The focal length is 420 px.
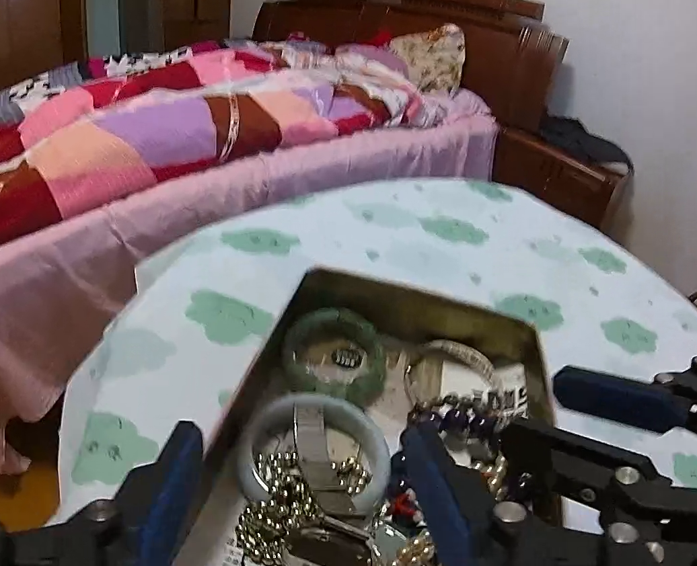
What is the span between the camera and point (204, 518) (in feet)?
0.486

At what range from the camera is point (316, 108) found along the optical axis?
109.8cm

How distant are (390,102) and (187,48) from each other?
1.354 meters

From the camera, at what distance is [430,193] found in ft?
1.506

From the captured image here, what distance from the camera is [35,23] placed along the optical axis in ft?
6.004

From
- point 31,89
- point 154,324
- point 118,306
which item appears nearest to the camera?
point 154,324

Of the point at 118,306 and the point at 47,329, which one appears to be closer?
the point at 47,329

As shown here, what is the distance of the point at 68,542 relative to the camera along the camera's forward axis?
0.051m

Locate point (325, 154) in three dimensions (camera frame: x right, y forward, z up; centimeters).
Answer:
(-5.2, 102.6, 32.9)

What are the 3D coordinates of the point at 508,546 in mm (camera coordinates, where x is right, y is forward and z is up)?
(32, 64, -49)

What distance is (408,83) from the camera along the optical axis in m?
1.376

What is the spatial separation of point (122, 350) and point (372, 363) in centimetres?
15.2

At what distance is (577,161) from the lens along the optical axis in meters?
1.383

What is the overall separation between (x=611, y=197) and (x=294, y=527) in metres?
1.606

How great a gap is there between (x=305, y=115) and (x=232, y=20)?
2813mm

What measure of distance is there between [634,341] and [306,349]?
0.954 ft

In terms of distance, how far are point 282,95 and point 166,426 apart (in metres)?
1.063

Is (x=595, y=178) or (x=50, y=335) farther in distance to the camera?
(x=595, y=178)

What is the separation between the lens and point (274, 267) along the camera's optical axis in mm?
312

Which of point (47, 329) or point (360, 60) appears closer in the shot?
point (47, 329)

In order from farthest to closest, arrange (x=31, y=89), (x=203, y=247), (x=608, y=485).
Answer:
1. (x=31, y=89)
2. (x=203, y=247)
3. (x=608, y=485)

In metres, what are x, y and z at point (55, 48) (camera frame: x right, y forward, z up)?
(-2.003, 2.055, 1.775)

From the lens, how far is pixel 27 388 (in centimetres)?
60.1
